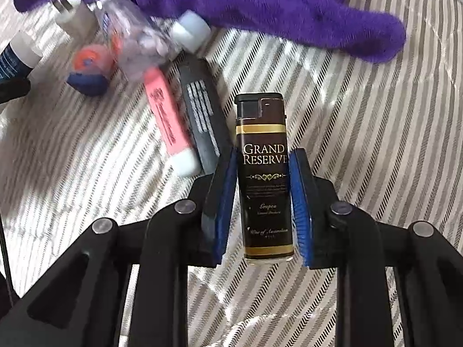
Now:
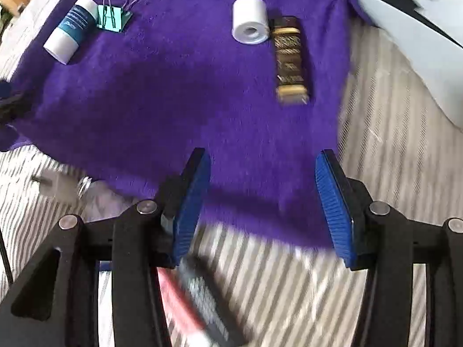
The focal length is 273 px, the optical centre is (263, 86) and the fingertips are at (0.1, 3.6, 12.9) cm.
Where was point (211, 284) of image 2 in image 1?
[211, 91]
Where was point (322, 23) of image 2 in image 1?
out of view
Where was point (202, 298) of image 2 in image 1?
[198, 106]
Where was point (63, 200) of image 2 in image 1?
[77, 29]
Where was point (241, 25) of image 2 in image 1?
out of view
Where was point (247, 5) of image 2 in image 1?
out of view
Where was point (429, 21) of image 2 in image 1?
out of view
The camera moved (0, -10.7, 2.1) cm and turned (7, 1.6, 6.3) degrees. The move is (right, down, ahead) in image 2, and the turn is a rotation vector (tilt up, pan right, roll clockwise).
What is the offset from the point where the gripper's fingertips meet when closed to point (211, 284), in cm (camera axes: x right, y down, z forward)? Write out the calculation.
Match in image 1: (211, 91)
Lens distortion: too large to triangulate
Depth by eye ≈ 14.5 cm
Right of the camera ≈ -3.5 cm
Down from the camera ≈ 13.3 cm
Offset = (right, down, depth) − fingertips = (-3.5, 13.3, 14.5) − (0.1, 3.6, 12.9) = (-3.6, 9.7, 1.6) cm
Between the fingers? no
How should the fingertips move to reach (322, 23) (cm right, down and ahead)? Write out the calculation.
Match in image 1: out of view, so can't triangulate
Depth by eye ≈ 21.4 cm
Right of the camera ≈ 4.8 cm
Down from the camera ≈ -5.1 cm
Offset = (right, down, depth) − fingertips = (4.8, -5.1, 21.4) − (0.1, 3.6, 12.9) = (4.7, -8.7, 8.5) cm
Between the fingers? no
